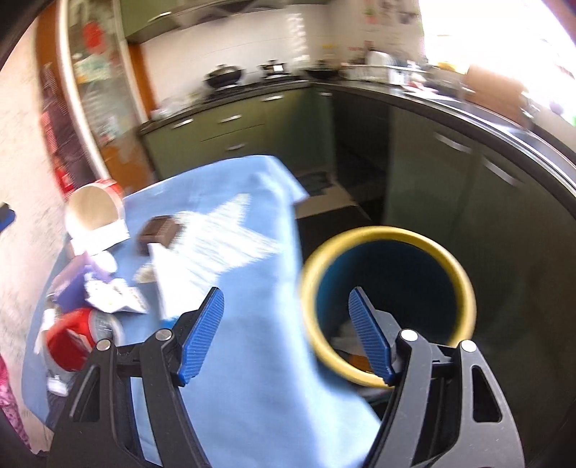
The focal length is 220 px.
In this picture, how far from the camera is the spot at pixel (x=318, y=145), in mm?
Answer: Roughly 1612 mm from the viewpoint.
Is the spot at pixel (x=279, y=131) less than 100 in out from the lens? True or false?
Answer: true
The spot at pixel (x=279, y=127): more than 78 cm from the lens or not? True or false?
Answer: true
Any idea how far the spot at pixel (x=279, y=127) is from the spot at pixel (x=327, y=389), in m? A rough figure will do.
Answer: ~1.58 m
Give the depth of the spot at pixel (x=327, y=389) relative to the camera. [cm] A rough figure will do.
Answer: 18 cm, roughly.
